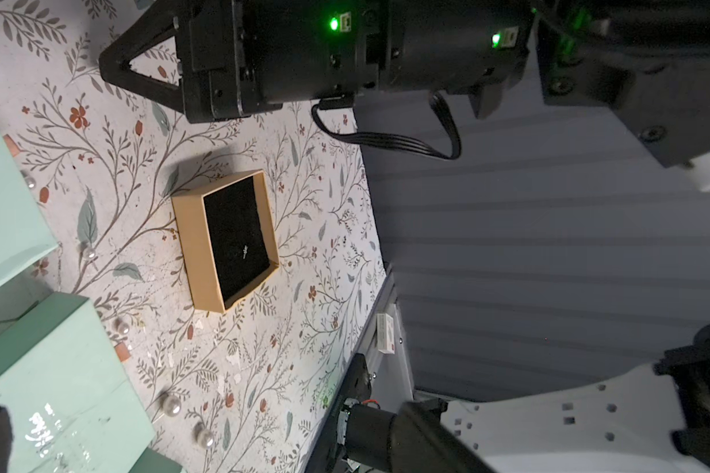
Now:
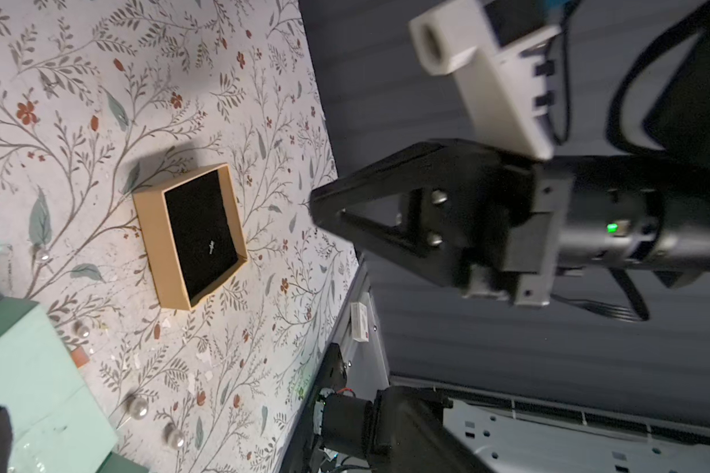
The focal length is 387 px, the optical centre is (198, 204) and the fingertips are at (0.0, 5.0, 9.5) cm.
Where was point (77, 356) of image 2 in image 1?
[120, 351]
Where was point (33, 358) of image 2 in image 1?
[82, 350]
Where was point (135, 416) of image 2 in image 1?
[168, 413]
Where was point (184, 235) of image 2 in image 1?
[220, 239]
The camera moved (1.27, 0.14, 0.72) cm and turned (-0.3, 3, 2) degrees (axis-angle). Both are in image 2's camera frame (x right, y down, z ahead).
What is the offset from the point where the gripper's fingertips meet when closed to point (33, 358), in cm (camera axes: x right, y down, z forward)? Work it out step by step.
Same point in image 1: (82, 350)
Lens distortion: small
Without the rotation = (82, 350) rotated by (0.3, -3, -2) degrees = (65, 355)
Parallax in x = 65 − 33 = 32 px
Pixels from centre = 65 − 198 = -133 px
Depth = (focal length × move right − pixels from centre × move ahead) ÷ parallax = (387 × 1.27 − (-133) × 0.72) ÷ 32 = (491.49 − (-95.76)) ÷ 32 = 587.25 ÷ 32 = 18.4 cm
Right of the camera ≈ -7.8 cm
Down from the camera ≈ 6.8 cm
From the fingertips = (right, down, depth) − fingertips = (-7.8, 6.8, 18.4) − (0.0, 5.0, 9.5) = (-7.8, 1.8, 8.9) cm
Between the fingers? no
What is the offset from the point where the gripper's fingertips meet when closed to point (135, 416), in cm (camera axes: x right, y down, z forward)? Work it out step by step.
Same point in image 1: (168, 413)
Lens distortion: small
Without the rotation = (168, 413) rotated by (0.3, -3, -2) degrees = (155, 413)
Parallax in x = 155 − 135 = 20 px
Pixels from centre = 155 − 198 = -43 px
Depth = (focal length × move right − pixels from centre × move ahead) ÷ parallax = (387 × 1.27 − (-43) × 0.72) ÷ 20 = (491.49 − (-30.96)) ÷ 20 = 522.45 ÷ 20 = 26.1 cm
Right of the camera ≈ -4.3 cm
Down from the camera ≈ 13.4 cm
From the fingertips = (right, down, depth) − fingertips = (-4.3, 13.4, 26.1) − (0.0, 5.0, 9.5) = (-4.3, 8.4, 16.6) cm
Between the fingers? no
